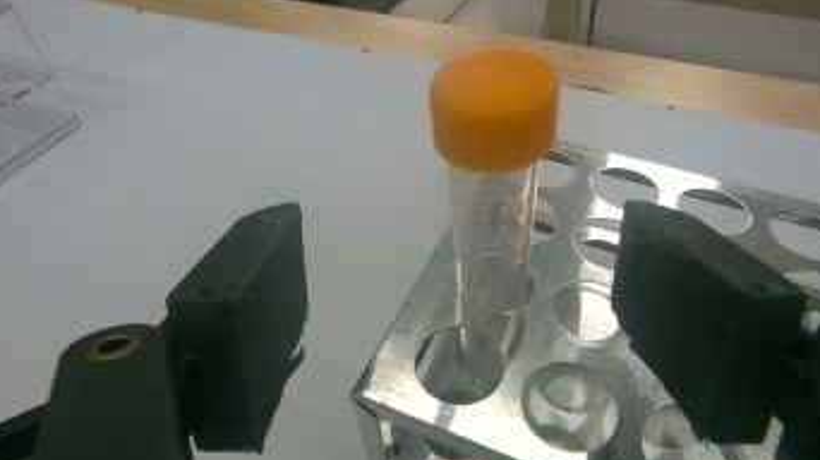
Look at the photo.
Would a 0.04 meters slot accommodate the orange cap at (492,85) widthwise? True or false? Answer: true
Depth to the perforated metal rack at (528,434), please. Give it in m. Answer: Its depth is about 0.099 meters.
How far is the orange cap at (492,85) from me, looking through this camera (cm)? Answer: The orange cap at (492,85) sits about 8.2 centimeters away.
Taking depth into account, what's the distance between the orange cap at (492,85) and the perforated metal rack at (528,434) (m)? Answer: Around 0.065 meters, point to point.
